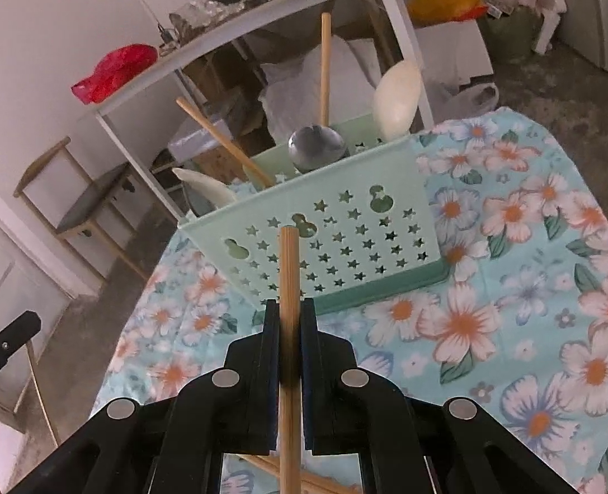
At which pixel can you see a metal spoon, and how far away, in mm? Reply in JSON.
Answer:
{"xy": [317, 147], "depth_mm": 210}

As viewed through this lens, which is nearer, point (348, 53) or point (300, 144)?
point (300, 144)

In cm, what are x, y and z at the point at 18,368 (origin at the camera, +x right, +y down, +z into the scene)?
(-146.7, 66.1, 124.3)

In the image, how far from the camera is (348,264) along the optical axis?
27.6 cm

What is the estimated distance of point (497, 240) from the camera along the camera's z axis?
0.884ft

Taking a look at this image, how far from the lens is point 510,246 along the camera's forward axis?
261mm

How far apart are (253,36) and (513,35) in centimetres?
144.1

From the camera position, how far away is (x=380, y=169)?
0.211 meters

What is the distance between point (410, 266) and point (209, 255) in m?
0.164

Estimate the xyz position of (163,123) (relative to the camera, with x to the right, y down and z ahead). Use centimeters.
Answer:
(-91.0, -79.4, 199.8)

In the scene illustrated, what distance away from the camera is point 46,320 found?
144.8 centimetres

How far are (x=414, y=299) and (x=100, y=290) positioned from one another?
170.0 centimetres

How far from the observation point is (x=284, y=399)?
99mm

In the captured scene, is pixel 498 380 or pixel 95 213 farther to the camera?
pixel 95 213

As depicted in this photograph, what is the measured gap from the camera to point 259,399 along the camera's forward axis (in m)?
0.073

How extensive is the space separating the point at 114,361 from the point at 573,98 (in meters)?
1.689

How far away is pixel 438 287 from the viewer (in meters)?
0.267
